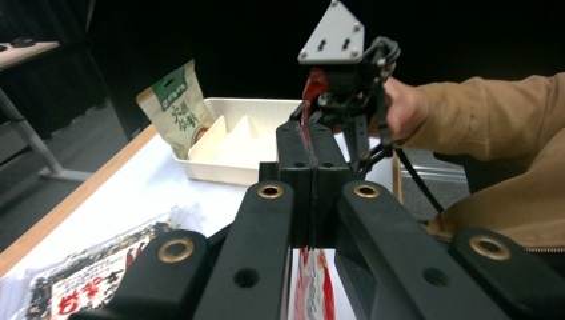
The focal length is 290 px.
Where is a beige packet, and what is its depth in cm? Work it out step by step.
Position in the image: (171, 103)
Endpoints: (162, 77), (202, 134)
Span in pixels = √((202 - 162)² + (134 - 77)²) = 70 px
Actual span ≈ 12.1 cm
Distance = focal length · actual span / span in pixels = 290 · 12.1 / 70 = 50.1 cm
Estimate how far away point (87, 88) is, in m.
2.37
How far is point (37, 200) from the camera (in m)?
1.58
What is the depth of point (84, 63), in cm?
233.0
